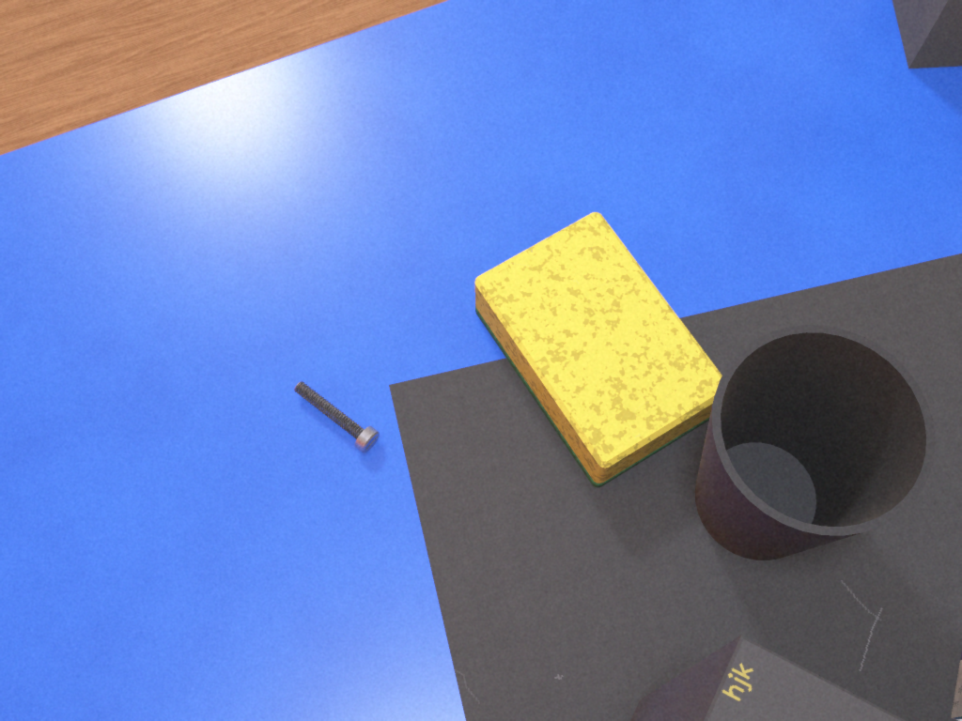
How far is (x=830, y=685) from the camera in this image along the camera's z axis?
0.855 feet

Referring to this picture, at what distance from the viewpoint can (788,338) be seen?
0.394m

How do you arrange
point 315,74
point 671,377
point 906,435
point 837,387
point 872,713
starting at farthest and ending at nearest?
point 315,74 > point 671,377 > point 837,387 > point 906,435 > point 872,713

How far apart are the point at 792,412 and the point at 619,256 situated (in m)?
0.098

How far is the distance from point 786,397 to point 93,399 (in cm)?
29.7

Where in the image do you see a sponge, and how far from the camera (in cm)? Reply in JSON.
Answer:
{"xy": [597, 347], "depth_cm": 46.0}

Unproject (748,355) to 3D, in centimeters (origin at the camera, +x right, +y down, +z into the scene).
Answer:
(9.4, -0.2, 38.9)

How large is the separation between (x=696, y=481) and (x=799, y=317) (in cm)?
9.5

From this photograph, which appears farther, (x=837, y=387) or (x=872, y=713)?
(x=837, y=387)

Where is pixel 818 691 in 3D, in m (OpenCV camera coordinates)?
(0.080, 0.078, 0.260)

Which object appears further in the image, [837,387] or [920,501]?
[920,501]

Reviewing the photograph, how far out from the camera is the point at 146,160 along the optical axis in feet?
1.753

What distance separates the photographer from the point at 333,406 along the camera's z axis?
1.574 feet

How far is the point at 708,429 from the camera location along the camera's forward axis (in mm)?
394

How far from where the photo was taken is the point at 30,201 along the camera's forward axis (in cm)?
52.6

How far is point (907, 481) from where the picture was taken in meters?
0.381

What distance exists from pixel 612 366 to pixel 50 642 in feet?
0.841

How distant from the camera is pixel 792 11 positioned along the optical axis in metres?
0.566
